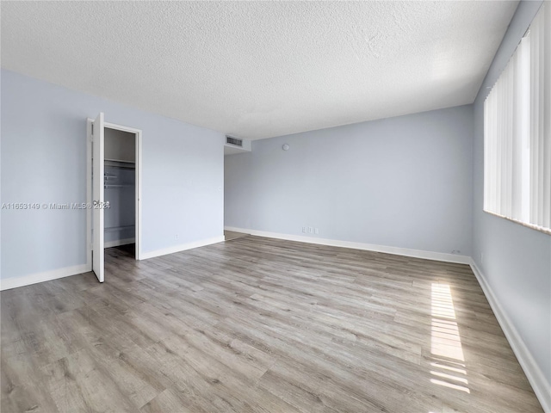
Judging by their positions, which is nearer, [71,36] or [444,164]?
[71,36]

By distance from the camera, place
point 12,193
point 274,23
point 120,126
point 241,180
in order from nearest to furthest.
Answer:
point 274,23 → point 12,193 → point 120,126 → point 241,180

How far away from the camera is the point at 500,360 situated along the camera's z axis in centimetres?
156

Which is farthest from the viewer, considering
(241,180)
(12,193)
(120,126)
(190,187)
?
(241,180)

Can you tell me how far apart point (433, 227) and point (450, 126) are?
1.79m

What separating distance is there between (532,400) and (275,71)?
3448 mm

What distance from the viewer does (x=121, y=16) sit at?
6.24 ft

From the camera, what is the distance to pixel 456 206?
3.89 meters

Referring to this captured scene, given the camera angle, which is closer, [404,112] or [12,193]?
[12,193]

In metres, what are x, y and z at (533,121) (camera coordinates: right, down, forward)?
(1.68, -0.55, 1.45)

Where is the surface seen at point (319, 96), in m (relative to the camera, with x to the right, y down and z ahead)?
(0.69, -1.70, 3.46)

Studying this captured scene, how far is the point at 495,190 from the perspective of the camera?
2.41 meters

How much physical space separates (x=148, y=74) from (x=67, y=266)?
2.93 m

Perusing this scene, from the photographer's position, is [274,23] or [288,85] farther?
[288,85]

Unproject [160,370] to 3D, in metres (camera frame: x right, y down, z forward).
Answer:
(-0.77, 1.10, 1.50)

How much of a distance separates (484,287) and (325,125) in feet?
12.7

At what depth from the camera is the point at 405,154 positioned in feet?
14.2

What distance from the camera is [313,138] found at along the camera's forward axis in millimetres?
5434

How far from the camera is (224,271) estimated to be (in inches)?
136

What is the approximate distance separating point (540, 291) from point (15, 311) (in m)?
4.29

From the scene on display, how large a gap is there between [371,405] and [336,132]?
484 centimetres

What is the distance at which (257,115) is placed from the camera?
4340mm

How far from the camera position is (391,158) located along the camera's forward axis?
4457mm
